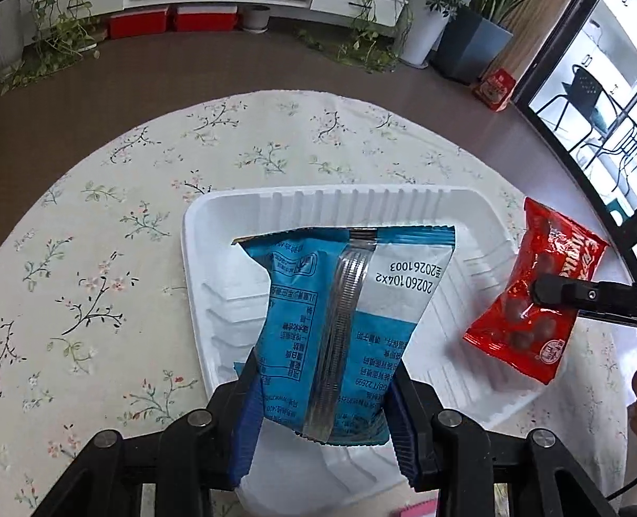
camera range to the white tray at <208, 232>:
20.2 cm
camera distance difference the spot at pixel <284, 139> vs the spot at pixel <83, 227>:
9.6 cm
deeper object, the spot at pixel <424, 424> vs the spot at pixel <108, 207>:
The spot at pixel <108, 207>
nearer the camera, the spot at pixel <102, 37> or the spot at pixel <496, 61>:
The spot at pixel <102, 37>
the spot at pixel <569, 415> z distance from camera:
21.8 cm
